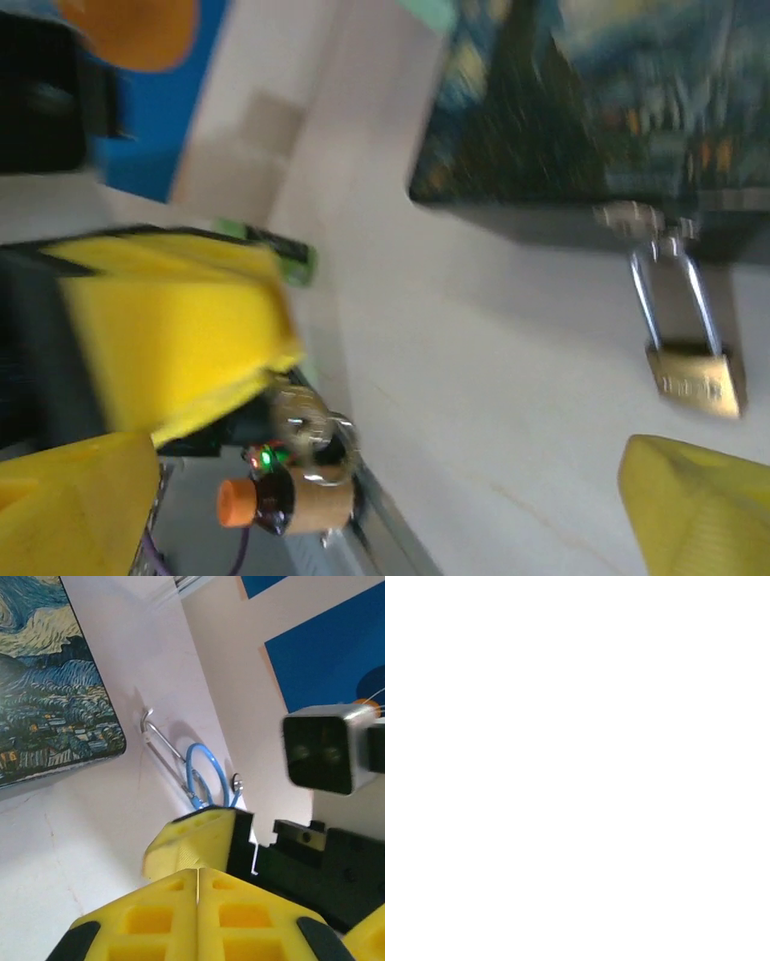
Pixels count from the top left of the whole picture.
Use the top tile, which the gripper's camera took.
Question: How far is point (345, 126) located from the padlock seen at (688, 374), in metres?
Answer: 0.458 metres.

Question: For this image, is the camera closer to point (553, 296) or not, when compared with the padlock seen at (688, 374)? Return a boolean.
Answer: False

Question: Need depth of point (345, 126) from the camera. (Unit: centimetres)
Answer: 54.5 centimetres.

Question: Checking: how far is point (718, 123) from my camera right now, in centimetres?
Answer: 12.8 centimetres.

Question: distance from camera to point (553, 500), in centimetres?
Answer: 23.2 centimetres.

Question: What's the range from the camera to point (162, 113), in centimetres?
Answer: 60.8 centimetres.

